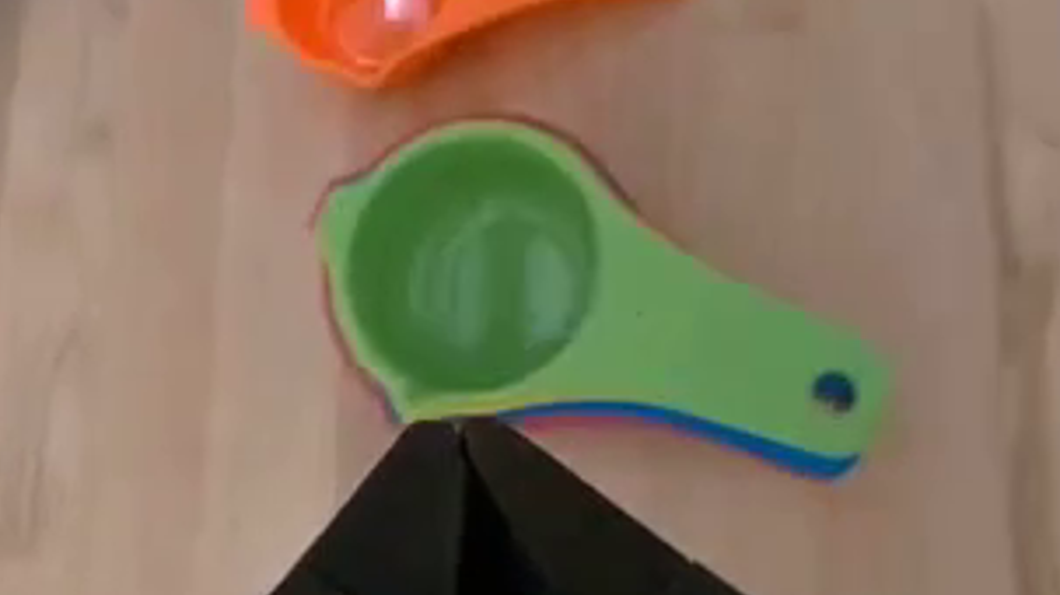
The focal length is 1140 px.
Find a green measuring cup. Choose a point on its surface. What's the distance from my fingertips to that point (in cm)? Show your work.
Where the fingertips would meet: at (471, 479), depth ≈ 11.0 cm
Green measuring cup: at (523, 306), depth ≈ 30.5 cm
Forward = object depth − fingertip depth = 30.5 − 11.0 = 19.5 cm
Right of the fingertips ≈ 3.2 cm
Down from the fingertips ≈ -1.2 cm
Total distance = √(forward² + right² + down²) = √(19.5² + 3.2² + (-1.2)²) = 19.8 cm
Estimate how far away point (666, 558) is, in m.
0.075
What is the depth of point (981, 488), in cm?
28.7
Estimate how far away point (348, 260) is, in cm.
29.9
